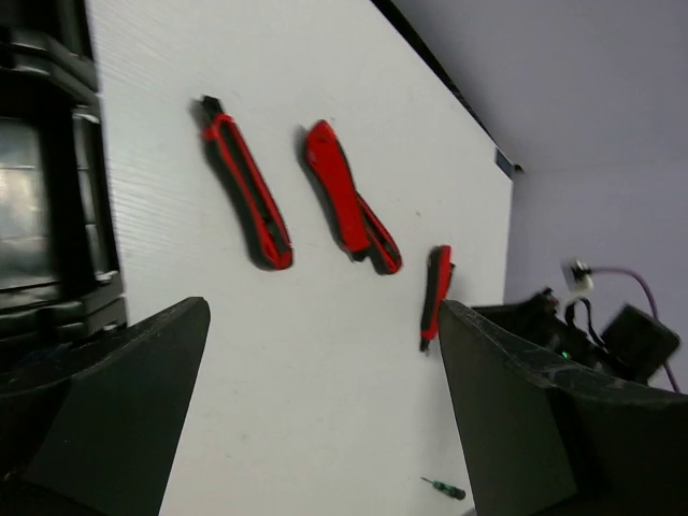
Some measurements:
Tell me: the dark bin wall at (66,194) or the knife at (435,289), which is nearer the camera?
Answer: The dark bin wall.
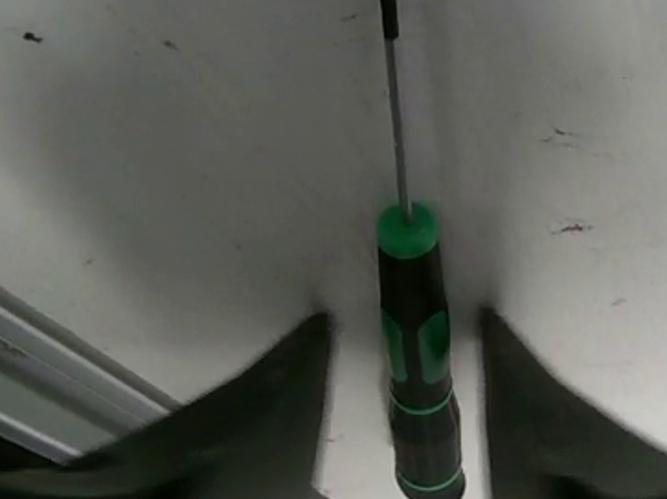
Tell me: the surface at (621,466) or the surface at (445,457), which is nearer the camera?
Answer: The surface at (621,466).
